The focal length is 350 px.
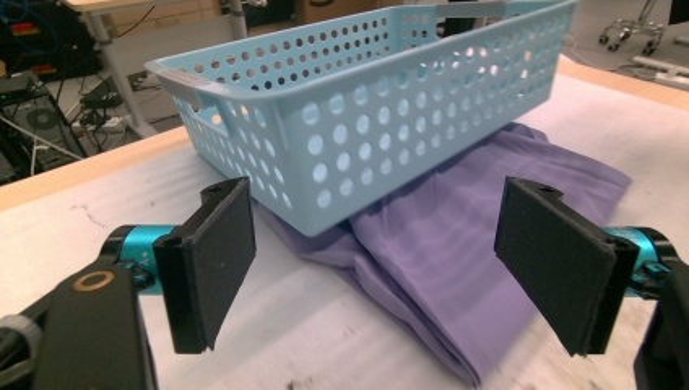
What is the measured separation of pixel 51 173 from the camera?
1.052 ft

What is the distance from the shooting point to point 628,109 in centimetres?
39.7

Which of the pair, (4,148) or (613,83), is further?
(4,148)

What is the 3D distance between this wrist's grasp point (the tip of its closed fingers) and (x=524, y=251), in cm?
4.4

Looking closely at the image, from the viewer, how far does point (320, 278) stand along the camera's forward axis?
0.715 ft

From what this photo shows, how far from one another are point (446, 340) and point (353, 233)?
83mm

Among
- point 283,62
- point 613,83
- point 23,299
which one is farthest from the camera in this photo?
point 613,83

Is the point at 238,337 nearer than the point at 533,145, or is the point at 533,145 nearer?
the point at 238,337

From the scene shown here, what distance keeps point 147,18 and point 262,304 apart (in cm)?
199.7

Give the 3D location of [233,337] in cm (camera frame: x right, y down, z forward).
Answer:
(-6.0, 7.6, 18.9)

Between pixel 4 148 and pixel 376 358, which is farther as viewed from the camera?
pixel 4 148

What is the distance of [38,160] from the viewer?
46.35 inches

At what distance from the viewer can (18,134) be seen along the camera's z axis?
1.159 m

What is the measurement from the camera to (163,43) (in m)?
1.509

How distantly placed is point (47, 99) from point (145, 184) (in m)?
1.324

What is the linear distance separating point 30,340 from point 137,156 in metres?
0.339

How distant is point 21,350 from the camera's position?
0.176 ft

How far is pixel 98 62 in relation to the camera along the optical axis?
2.212 m

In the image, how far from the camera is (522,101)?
29.0 cm

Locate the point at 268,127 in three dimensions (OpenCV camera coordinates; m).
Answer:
(-0.035, -0.031, 0.164)

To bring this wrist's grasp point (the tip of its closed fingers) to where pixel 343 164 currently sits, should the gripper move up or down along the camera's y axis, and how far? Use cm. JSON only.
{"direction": "up", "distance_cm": 2.3}

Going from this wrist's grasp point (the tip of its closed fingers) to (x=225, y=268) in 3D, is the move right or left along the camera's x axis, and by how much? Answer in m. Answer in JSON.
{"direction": "left", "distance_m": 0.038}

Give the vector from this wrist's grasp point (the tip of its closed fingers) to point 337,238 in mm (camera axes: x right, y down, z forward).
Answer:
(-14, 20, 115)

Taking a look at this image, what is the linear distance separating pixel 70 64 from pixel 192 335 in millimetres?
2735

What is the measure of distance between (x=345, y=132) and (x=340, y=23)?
9.43 inches

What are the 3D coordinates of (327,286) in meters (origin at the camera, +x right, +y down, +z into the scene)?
(-0.010, 0.055, 0.213)

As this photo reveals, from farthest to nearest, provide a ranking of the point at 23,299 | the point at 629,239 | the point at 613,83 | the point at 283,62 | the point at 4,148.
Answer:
the point at 4,148 > the point at 613,83 > the point at 283,62 > the point at 23,299 > the point at 629,239
